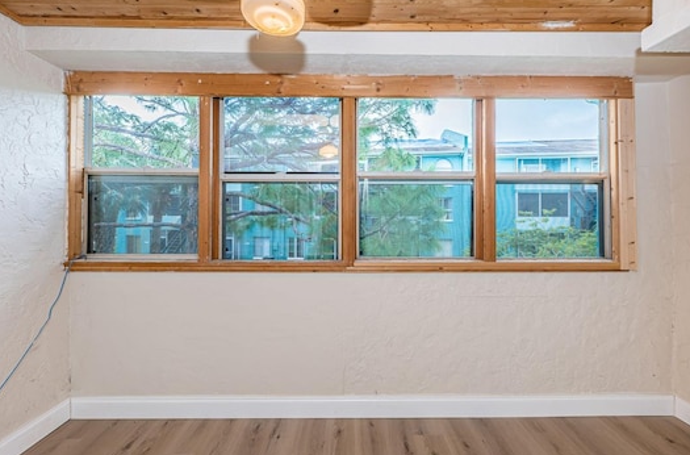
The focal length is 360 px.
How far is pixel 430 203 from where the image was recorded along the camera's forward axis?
258cm

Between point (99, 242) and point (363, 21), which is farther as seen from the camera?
point (99, 242)

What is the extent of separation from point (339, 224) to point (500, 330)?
4.32 ft

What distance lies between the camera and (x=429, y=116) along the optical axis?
256 cm

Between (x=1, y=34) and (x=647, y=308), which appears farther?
(x=647, y=308)

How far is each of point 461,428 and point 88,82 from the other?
11.0 ft

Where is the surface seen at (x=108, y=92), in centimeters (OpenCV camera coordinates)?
(-159, -91, 247)

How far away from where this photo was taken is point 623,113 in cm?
242

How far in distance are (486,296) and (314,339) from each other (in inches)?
47.6

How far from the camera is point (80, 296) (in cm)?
251

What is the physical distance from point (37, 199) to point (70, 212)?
259 millimetres

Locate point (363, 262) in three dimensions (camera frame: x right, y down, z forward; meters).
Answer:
(0.13, 0.24, 2.51)

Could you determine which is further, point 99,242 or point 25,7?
point 99,242

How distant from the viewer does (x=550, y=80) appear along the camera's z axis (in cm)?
241

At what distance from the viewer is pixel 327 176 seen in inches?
102

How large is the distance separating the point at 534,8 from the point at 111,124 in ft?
9.28

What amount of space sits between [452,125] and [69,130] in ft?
8.68

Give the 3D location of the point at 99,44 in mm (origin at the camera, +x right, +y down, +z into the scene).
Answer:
(-1463, -1097, 2174)

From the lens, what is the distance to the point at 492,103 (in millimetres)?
2478

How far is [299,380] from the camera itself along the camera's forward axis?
249 centimetres

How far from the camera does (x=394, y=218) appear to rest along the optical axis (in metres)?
2.60
